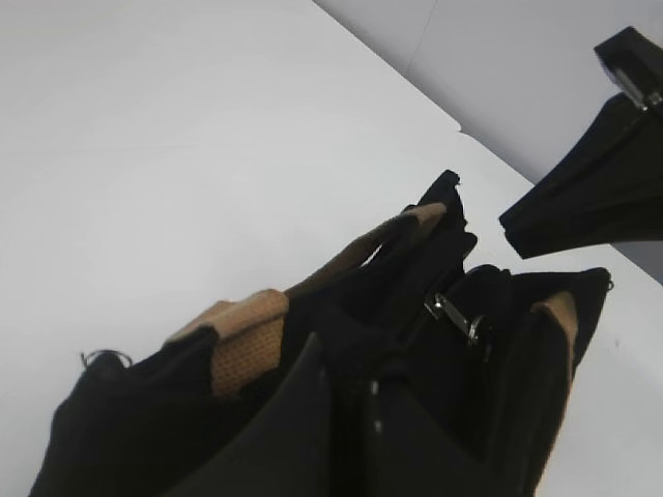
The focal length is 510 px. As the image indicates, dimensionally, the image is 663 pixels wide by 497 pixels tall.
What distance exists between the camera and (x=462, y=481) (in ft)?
0.21

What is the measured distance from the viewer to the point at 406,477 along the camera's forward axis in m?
0.07

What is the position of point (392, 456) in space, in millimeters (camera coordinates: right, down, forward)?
(8, 30, 70)

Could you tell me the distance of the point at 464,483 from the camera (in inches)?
2.51

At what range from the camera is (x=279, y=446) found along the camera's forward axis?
0.07 m

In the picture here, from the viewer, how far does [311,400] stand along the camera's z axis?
0.282ft

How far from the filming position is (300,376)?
9.4cm

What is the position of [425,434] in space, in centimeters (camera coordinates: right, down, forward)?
(1.3, 3.0, 7.6)

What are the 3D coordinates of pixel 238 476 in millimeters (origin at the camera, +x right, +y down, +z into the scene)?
(-12, 31, 65)

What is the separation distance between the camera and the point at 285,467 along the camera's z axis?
67mm

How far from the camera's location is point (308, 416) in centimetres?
8.1

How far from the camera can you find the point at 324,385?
3.60 inches
